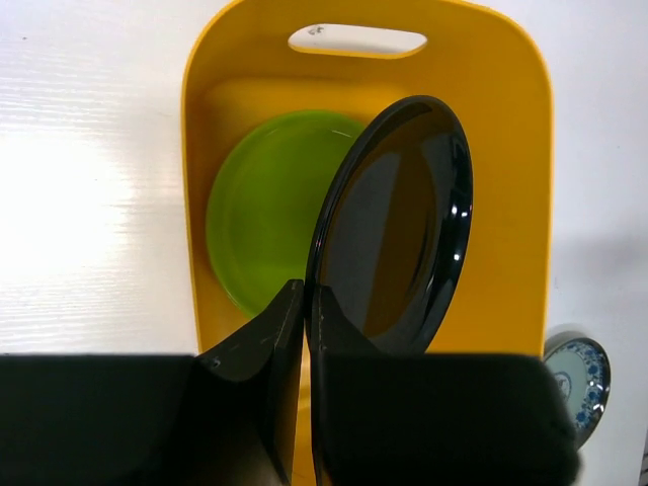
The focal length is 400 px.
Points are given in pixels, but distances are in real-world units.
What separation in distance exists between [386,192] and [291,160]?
0.327 feet

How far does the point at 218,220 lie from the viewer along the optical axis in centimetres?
24.2

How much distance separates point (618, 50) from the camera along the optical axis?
0.41 m

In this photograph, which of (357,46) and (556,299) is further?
(556,299)

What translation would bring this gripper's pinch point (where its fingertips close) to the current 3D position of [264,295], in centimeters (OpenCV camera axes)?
(-3.4, 1.6, 11.8)

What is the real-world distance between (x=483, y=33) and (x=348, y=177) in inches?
5.45

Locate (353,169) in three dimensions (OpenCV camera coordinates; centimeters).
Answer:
(1.1, -2.9, 14.9)

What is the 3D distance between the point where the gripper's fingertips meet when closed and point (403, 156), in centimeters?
8.0

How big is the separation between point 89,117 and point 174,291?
0.390 ft

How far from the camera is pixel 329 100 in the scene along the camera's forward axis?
0.29 metres

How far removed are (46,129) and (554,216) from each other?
1.455 feet

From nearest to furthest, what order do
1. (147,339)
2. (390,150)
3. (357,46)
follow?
(390,150) → (147,339) → (357,46)

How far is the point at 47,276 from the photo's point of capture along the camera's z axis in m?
0.24

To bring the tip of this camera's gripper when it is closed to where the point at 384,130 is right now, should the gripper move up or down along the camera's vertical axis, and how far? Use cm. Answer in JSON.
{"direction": "up", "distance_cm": 6.4}

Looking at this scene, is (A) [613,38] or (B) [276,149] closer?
(B) [276,149]

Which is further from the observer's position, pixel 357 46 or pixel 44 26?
pixel 357 46

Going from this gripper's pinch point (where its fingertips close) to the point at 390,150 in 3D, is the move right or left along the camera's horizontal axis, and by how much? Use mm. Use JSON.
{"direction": "right", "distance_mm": 35}

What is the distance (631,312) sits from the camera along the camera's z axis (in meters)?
0.50

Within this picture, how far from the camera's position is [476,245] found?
293 millimetres

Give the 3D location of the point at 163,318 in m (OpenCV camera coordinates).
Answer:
(-0.109, 0.049, 0.270)

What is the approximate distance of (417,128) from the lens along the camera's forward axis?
18.2 centimetres

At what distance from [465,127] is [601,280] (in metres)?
0.32

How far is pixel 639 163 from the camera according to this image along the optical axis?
458 millimetres

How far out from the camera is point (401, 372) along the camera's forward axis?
33 millimetres

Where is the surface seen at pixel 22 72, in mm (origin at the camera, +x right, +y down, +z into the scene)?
(-168, -97, 219)

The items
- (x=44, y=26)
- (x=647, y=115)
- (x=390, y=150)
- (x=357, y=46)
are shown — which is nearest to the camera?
(x=390, y=150)

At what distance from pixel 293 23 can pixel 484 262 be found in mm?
204
